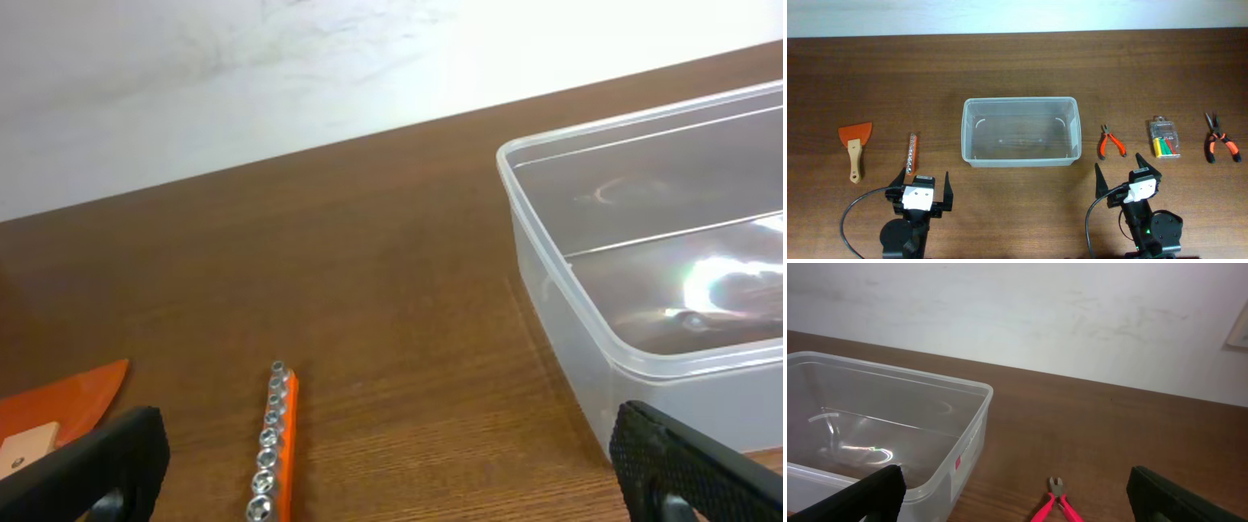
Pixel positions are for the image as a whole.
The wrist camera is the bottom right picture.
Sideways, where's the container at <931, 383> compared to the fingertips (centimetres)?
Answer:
That's 12.0 centimetres left.
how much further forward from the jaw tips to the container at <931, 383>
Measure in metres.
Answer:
0.232 metres forward.
